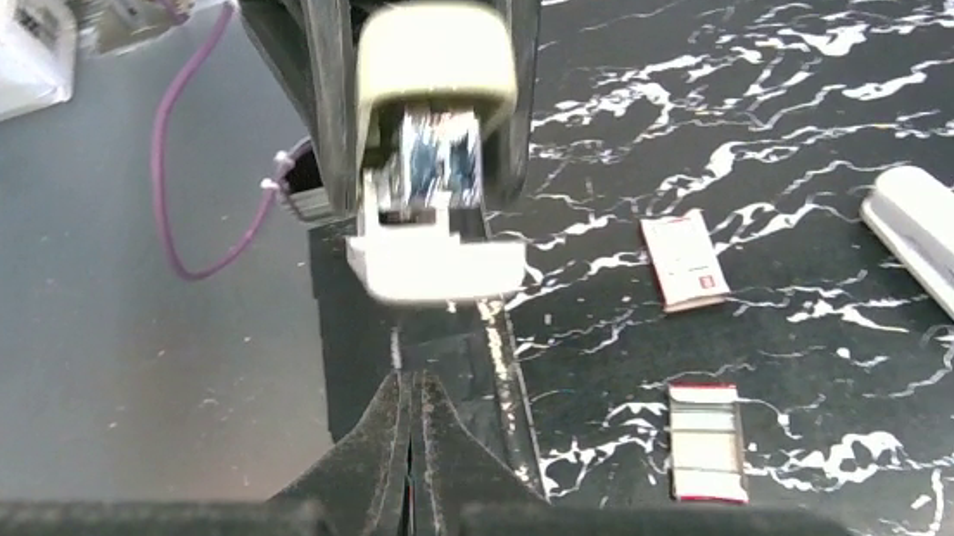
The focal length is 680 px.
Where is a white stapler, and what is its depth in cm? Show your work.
Location: (436, 59)
Opposite edges: (436, 0), (436, 301)
Span in the image = 301 - 0 = 301 px
Actual span ≈ 5.3 cm
Depth = focal length * actual span / span in the image = 680 * 5.3 / 301 = 12.0 cm
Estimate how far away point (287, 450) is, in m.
0.471
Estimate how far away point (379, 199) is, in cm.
13.3
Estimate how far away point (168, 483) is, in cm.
48.3
